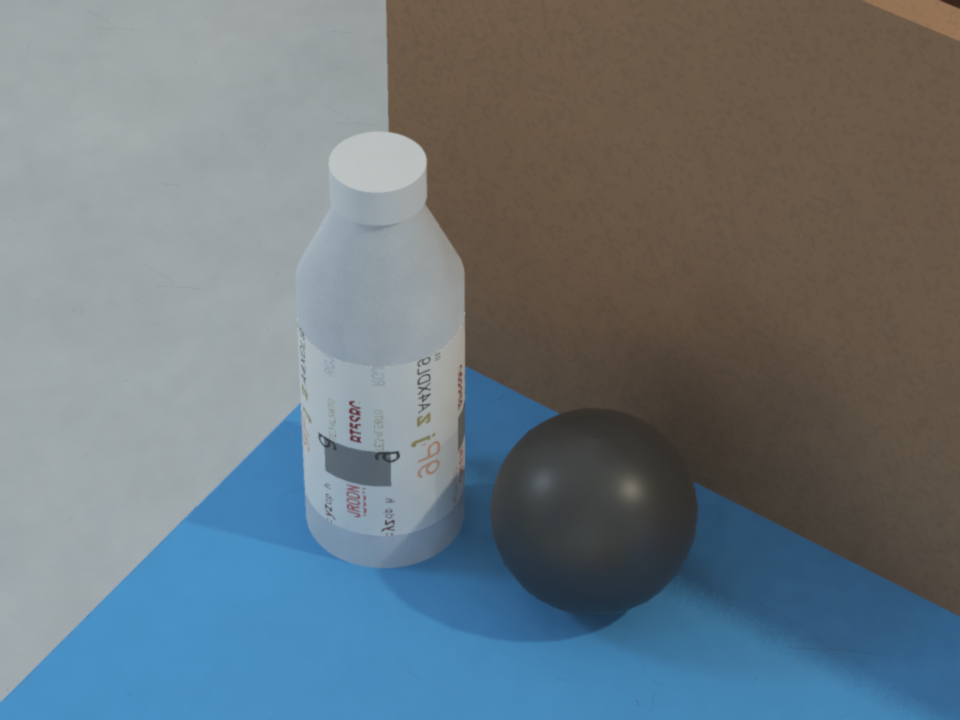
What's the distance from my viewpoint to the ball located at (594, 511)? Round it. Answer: approximately 1.03 m
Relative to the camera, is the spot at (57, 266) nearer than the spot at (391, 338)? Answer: no
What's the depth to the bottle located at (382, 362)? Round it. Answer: approximately 1.03 m
